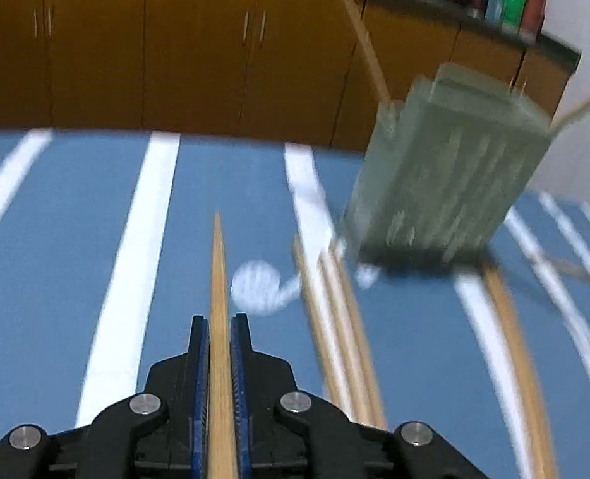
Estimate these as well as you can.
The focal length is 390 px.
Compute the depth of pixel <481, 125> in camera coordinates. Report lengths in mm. Close to 218 millimetres.
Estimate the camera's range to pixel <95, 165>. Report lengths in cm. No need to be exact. 31 centimetres from the camera.
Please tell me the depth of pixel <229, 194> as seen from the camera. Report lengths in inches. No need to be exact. Roughly 13 inches from the viewpoint.
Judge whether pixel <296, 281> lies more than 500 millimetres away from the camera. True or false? False
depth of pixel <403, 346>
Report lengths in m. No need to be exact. Pixel <403, 346> sits about 0.25 metres away.
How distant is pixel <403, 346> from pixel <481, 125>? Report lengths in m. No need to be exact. The distance is about 0.15 metres.
